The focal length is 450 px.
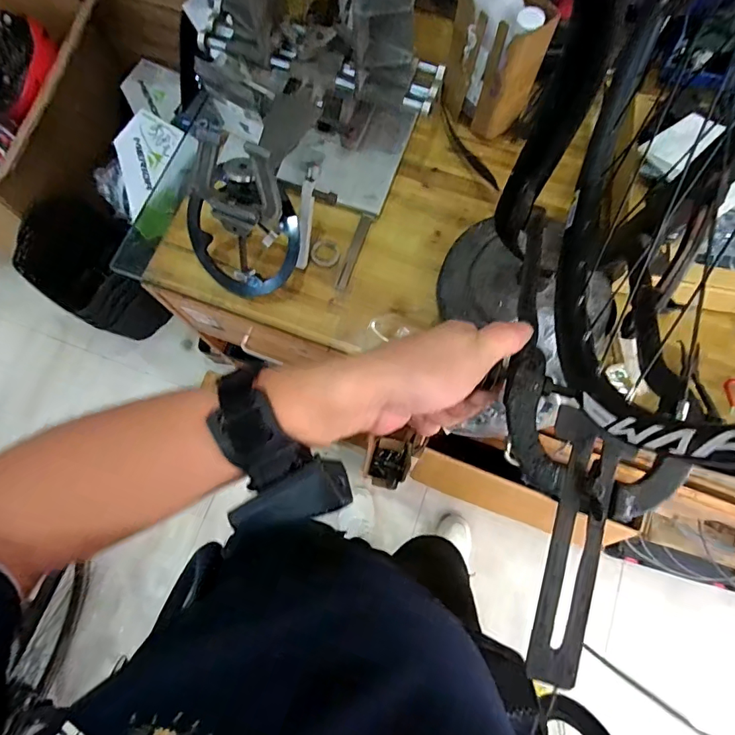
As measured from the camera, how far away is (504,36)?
607 millimetres

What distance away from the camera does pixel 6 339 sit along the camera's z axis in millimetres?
1519

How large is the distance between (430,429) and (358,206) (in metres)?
0.515

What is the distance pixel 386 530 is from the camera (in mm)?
1436

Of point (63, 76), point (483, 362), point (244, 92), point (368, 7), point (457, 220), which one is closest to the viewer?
point (483, 362)

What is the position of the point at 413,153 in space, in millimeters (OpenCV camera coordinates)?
(79, -366, 765)

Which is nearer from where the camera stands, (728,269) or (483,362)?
(483,362)

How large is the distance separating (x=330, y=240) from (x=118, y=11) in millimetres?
1272

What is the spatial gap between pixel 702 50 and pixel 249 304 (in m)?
0.853

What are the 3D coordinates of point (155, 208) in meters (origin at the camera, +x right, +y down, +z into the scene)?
(-0.533, -0.400, 1.126)

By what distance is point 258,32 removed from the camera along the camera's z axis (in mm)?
624

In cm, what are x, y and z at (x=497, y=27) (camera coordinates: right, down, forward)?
(17.5, -45.7, 60.3)

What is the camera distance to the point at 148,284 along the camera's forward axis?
0.740 m

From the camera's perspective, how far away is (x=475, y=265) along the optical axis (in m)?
0.653

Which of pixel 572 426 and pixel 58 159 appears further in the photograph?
pixel 58 159

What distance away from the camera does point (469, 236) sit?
2.225 feet

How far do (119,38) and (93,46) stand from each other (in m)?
0.097

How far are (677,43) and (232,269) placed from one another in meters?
0.819

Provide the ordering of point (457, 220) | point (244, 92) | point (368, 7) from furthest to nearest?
point (457, 220) > point (244, 92) > point (368, 7)

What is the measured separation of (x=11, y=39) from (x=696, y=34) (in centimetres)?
180.5

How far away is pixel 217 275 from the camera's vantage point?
2.303ft

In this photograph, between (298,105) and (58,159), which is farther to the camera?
(58,159)

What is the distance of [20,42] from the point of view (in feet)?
4.485
